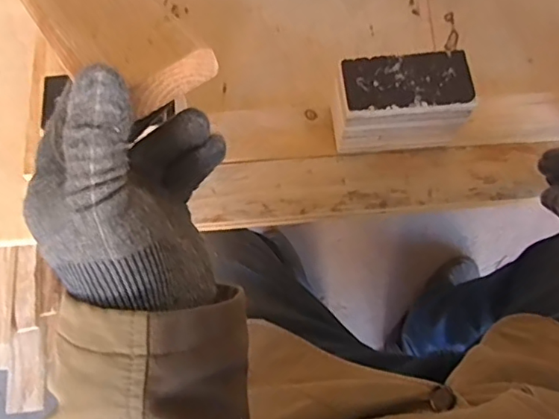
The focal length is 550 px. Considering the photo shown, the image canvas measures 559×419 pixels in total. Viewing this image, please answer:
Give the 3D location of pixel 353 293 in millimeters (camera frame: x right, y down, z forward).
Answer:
(154, 172, 1140)

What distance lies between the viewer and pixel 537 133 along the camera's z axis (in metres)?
0.578

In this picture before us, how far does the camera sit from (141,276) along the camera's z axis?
0.252 meters

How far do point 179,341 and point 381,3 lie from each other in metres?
0.516

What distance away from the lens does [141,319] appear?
24.6 cm

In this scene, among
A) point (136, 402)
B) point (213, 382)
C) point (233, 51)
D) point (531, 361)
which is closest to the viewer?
point (136, 402)

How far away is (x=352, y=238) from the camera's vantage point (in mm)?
1163

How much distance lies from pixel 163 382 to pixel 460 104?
0.362m

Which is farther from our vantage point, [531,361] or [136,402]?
[531,361]

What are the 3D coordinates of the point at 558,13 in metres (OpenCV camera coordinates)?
(0.334, -0.235, 0.637)

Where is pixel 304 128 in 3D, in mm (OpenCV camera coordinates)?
(26, -87, 576)

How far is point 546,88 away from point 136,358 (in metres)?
0.554

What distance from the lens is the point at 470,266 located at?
110.3 cm

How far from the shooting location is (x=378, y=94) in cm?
48.8

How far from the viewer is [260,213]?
0.546m

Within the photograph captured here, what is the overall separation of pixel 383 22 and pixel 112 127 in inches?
18.55

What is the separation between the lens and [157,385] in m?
0.251

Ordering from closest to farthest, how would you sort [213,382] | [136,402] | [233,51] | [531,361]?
[136,402], [213,382], [531,361], [233,51]

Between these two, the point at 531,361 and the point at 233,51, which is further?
the point at 233,51

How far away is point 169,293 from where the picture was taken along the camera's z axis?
0.264 meters

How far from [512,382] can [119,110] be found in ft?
1.329

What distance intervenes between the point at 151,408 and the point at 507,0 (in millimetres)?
614
